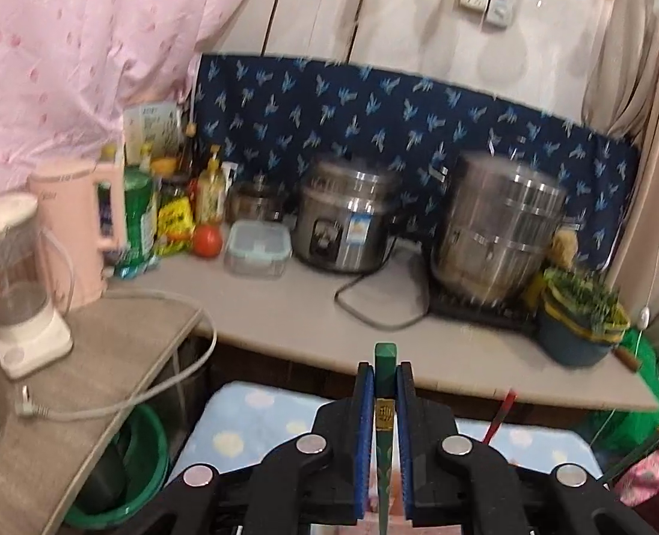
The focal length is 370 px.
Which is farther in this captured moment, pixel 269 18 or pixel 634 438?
pixel 269 18

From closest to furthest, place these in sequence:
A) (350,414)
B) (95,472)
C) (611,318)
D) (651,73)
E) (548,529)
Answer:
(548,529) < (350,414) < (95,472) < (611,318) < (651,73)

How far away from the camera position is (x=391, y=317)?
31.08 inches

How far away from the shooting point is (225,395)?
573 mm

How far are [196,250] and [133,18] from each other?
2.067ft

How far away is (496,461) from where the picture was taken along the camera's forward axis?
6.4 centimetres

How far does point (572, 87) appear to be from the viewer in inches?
37.12

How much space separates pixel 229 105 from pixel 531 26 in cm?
102.1

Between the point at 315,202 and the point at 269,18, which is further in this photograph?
the point at 269,18

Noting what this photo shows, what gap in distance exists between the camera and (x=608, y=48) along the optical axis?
0.805 m

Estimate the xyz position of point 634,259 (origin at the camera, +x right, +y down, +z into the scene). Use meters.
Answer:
(0.948, -0.030, 0.872)

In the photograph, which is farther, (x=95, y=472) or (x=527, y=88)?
(x=527, y=88)

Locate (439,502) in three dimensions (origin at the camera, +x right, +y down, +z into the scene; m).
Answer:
(0.020, 0.047, 0.060)

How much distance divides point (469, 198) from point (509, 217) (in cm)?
9.7

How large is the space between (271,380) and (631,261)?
3.673 feet

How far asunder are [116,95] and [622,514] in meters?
1.081

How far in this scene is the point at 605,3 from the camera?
0.768 meters

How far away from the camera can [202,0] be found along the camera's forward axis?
31.22 inches

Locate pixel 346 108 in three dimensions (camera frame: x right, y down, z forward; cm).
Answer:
(3.7, -46.6, 101.4)

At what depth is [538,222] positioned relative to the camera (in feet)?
2.255

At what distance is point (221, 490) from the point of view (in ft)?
0.214

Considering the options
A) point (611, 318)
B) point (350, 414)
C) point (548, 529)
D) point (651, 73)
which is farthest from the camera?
point (651, 73)

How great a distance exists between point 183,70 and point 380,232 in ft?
2.536
